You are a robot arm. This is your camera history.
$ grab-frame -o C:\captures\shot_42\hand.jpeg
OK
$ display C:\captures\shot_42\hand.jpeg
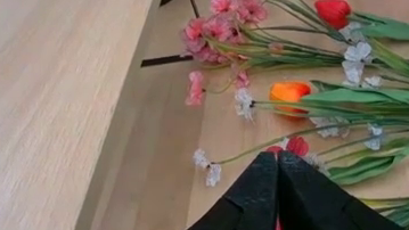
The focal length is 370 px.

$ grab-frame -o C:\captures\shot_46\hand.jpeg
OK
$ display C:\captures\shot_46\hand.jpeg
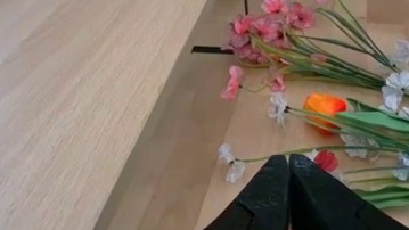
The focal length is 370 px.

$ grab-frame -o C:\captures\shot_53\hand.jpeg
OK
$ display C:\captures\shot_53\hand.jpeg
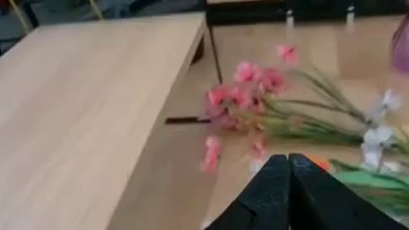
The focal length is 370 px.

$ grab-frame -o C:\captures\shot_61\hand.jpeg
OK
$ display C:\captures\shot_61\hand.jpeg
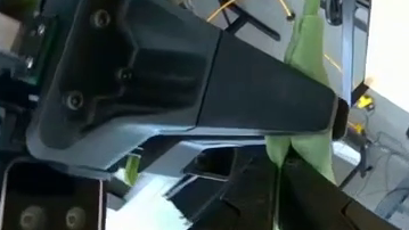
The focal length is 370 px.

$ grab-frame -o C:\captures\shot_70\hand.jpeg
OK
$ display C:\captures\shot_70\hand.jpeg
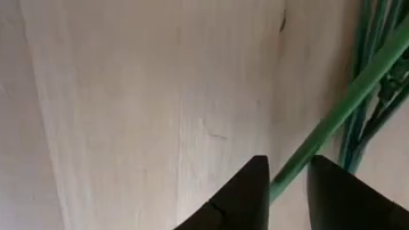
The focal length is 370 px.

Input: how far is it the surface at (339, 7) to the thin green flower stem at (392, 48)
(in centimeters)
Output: 1.6 centimetres
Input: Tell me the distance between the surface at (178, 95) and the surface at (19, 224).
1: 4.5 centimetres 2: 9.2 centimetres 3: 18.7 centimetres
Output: 2
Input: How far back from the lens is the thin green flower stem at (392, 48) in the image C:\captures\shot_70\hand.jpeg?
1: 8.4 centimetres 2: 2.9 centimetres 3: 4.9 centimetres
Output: 1
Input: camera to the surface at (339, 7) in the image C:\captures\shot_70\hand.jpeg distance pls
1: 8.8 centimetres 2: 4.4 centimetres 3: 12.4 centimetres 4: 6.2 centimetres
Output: 1
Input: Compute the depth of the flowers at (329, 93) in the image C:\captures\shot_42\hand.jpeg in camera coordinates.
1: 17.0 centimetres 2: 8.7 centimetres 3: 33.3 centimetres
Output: 3
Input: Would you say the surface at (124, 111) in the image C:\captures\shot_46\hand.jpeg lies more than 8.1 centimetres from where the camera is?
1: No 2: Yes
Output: 2
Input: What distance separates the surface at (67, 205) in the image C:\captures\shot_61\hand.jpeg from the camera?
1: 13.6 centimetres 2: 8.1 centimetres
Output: 1
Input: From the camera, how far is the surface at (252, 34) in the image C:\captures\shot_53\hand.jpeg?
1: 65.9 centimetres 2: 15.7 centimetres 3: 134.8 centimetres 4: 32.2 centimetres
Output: 1
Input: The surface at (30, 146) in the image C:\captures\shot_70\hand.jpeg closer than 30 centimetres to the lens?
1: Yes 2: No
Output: 1
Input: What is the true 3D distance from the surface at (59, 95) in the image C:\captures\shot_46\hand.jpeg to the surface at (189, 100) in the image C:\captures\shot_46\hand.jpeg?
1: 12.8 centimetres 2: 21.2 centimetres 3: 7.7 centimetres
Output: 2
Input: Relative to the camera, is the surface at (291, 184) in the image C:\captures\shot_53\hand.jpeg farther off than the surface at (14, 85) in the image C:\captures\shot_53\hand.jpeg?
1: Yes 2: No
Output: 2
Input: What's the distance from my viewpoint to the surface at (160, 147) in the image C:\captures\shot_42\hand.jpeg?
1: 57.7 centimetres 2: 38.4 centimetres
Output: 2
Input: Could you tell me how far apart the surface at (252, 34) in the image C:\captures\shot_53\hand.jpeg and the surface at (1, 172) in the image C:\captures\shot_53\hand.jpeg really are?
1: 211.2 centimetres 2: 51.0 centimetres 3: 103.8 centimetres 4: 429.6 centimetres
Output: 2
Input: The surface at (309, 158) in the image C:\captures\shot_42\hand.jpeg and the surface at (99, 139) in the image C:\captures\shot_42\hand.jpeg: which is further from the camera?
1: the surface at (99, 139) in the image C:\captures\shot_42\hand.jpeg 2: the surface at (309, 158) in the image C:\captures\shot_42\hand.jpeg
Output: 2
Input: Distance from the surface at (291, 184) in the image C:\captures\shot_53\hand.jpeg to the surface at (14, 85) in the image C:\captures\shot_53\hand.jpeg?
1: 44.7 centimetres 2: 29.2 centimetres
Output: 2
